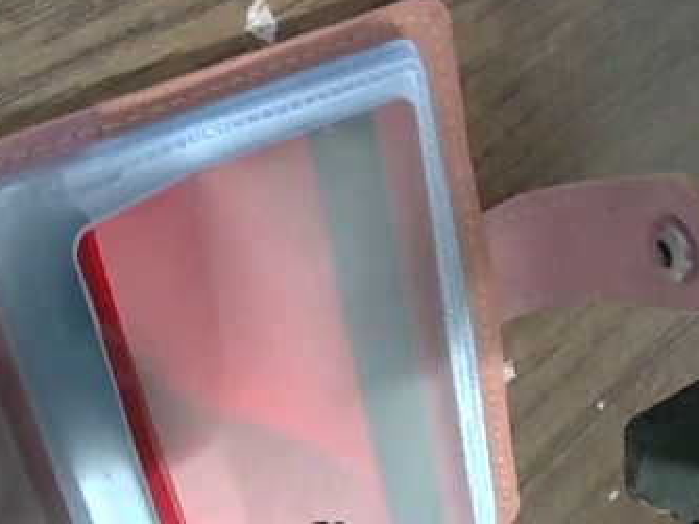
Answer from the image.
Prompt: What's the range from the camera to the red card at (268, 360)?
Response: It's 113 mm away.

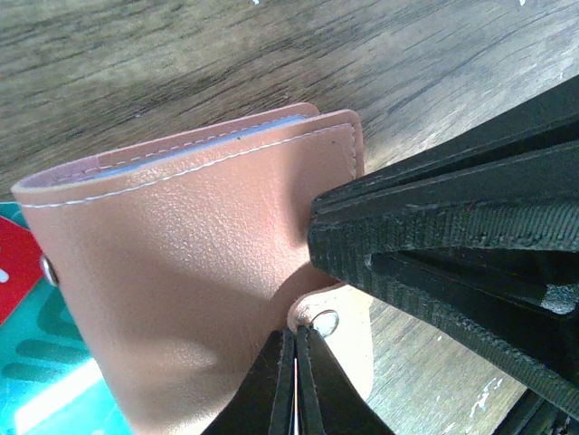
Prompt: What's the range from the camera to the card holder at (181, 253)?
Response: It's 71 mm away.

